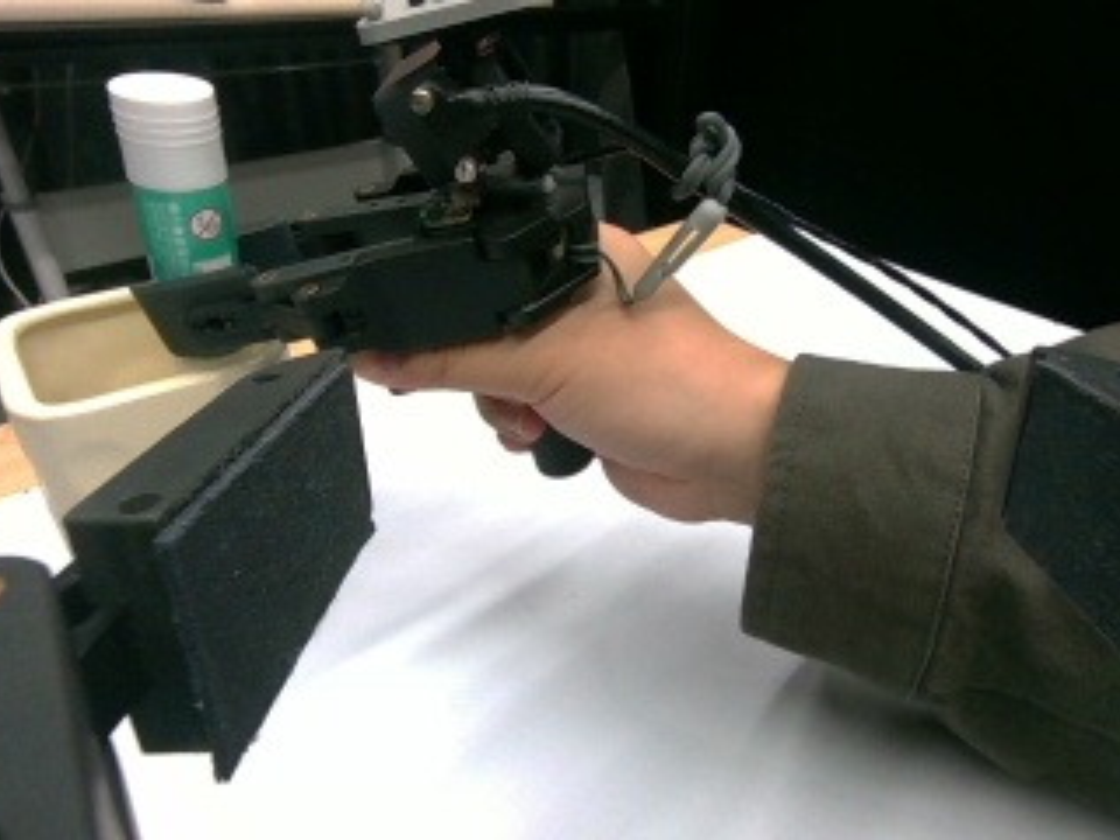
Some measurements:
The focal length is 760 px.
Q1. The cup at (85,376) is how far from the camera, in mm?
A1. roughly 285 mm

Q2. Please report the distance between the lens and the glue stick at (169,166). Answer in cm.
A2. roughly 21.7 cm

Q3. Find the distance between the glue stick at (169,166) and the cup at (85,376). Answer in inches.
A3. roughly 4.5 in

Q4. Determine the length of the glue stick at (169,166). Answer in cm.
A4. roughly 5.8 cm

